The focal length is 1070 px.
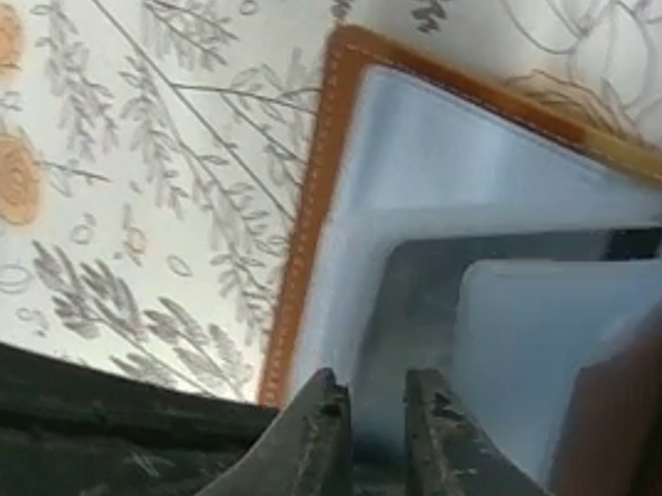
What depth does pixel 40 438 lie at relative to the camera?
0.445ft

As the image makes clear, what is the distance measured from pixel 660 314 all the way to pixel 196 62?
129 mm

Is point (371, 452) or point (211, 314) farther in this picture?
point (211, 314)

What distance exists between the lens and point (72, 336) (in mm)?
305

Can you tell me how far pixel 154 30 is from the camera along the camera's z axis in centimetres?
25.8

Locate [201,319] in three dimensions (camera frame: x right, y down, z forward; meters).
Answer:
(-0.032, 0.018, 0.266)

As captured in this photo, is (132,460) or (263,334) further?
(263,334)

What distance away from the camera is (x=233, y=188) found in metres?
0.249

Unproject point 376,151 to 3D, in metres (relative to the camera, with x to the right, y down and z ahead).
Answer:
(0.009, -0.019, 0.211)

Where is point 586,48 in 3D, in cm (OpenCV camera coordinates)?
(4.4, -3.4, 18.3)

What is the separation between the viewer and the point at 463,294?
0.504ft

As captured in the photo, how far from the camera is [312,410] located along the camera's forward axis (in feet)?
0.414

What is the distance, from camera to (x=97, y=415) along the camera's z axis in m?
0.145

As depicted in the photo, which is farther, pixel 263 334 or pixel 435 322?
pixel 263 334

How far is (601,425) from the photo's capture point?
0.564 ft

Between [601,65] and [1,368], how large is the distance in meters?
0.109

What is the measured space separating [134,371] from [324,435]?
0.587 feet

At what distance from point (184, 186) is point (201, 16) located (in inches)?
1.63

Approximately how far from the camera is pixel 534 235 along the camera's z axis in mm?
164

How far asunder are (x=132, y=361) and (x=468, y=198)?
12.7 centimetres

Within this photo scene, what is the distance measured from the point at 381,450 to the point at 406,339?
1.9 centimetres
